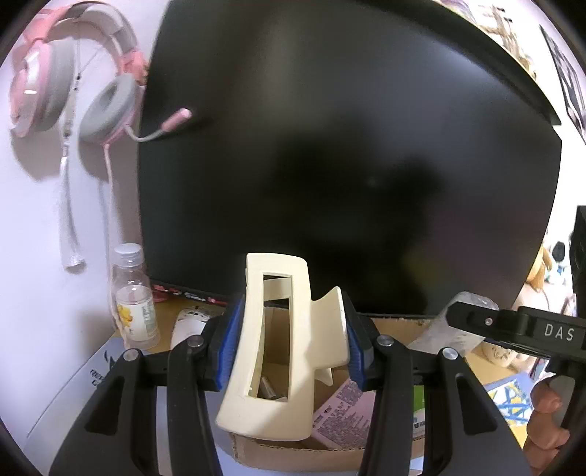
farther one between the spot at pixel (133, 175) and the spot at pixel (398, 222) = The spot at pixel (133, 175)
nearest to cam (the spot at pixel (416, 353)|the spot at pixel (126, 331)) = The spot at pixel (416, 353)
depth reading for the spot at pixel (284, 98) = 16.4 centimeters
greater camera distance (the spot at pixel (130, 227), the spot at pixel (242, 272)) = The spot at pixel (130, 227)
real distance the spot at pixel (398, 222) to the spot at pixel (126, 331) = 36.1 centimeters
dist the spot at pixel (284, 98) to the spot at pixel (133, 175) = 30.9 centimeters
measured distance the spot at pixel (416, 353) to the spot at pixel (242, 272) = 19.2 centimeters
